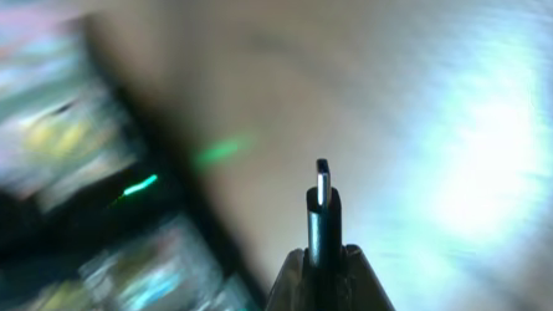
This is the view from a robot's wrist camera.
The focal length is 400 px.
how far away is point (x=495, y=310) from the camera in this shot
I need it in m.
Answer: 0.142
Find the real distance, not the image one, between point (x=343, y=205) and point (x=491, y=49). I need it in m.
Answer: 0.103
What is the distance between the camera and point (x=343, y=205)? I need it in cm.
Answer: 18.8
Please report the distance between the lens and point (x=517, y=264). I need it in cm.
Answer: 12.7
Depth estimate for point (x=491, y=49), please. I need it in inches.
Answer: 4.1
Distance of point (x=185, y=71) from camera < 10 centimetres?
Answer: No
